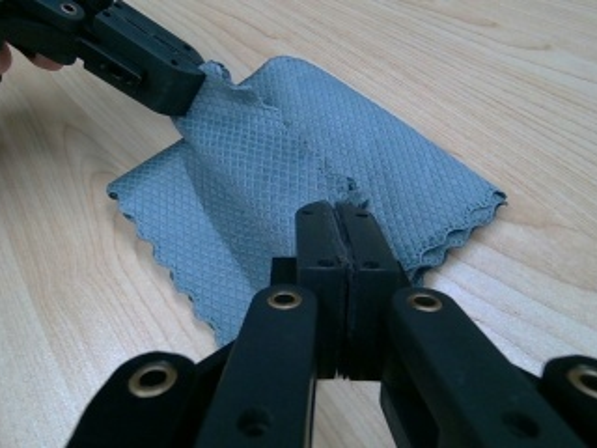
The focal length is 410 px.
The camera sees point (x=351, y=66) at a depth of 22.2 centimetres.
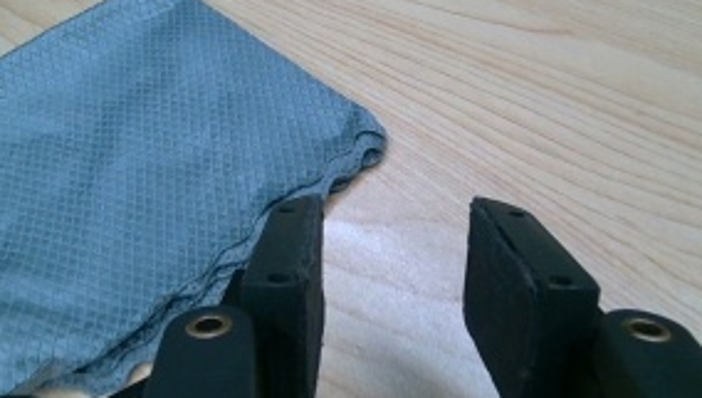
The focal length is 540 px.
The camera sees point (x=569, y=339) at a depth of 7.0 centimetres.
